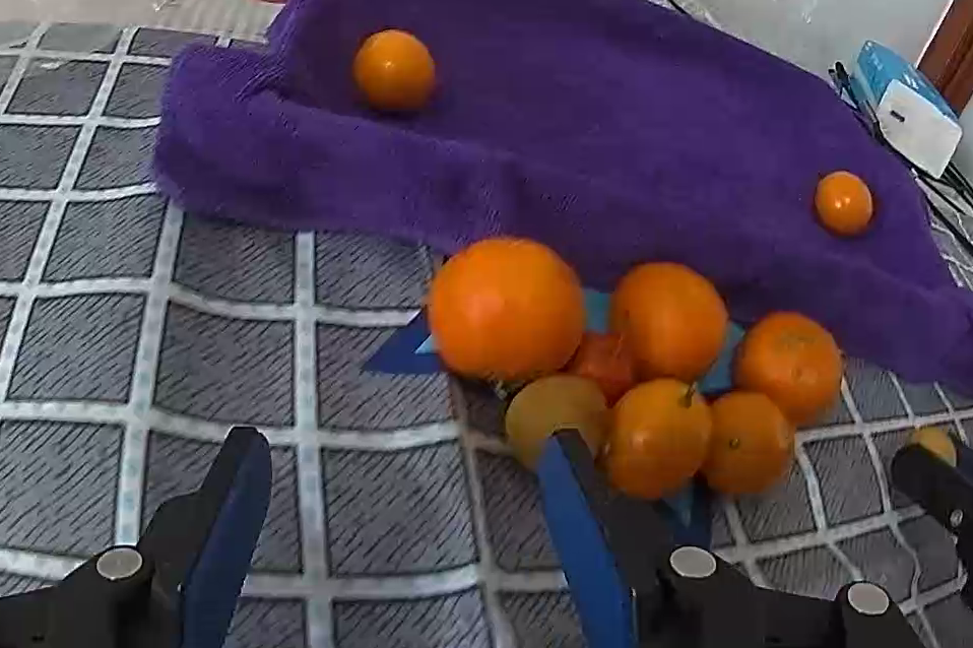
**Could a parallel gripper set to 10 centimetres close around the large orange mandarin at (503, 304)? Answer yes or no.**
yes

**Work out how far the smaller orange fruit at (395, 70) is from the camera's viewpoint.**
Roughly 22.5 centimetres from the viewpoint.

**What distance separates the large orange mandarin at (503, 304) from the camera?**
About 15.3 centimetres from the camera.

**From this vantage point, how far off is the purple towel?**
Roughly 27.4 centimetres.

